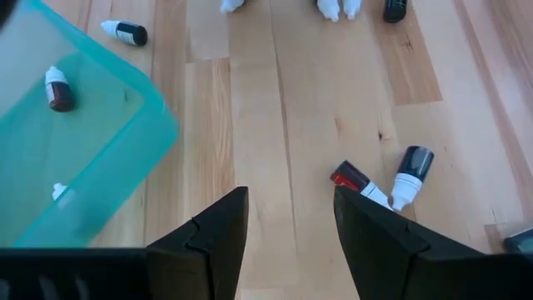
- For the small dark food coloring bottle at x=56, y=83 to end up at the white cap at x=408, y=183, does it shift right or left?
(A) left
(B) right
- B
- With respect to the picture, does the white cap at x=408, y=183 head down or up to reach the small dark food coloring bottle?
(A) up
(B) down
- A
